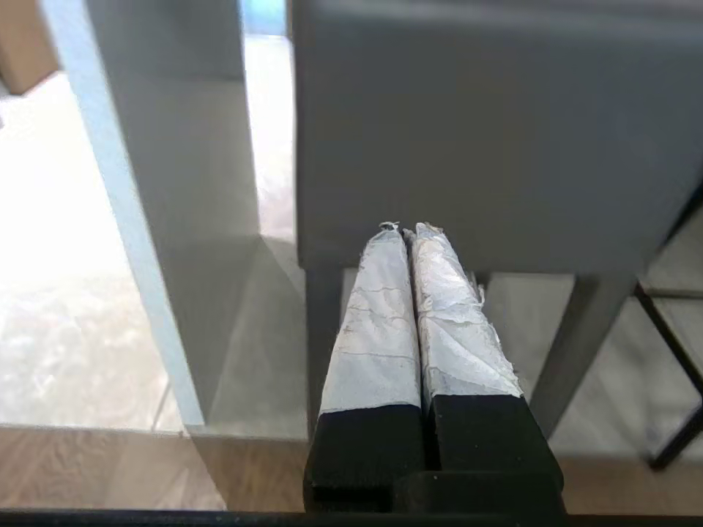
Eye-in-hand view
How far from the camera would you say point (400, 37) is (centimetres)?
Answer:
It's about 34.2 centimetres away.
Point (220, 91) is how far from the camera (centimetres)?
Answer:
I'd say 86.3 centimetres.
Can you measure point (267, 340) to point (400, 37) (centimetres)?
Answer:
I get 81.9 centimetres.
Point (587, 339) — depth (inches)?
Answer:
It's about 22.8 inches away.
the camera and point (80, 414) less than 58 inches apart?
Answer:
Yes
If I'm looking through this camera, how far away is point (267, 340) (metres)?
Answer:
1.058 metres.
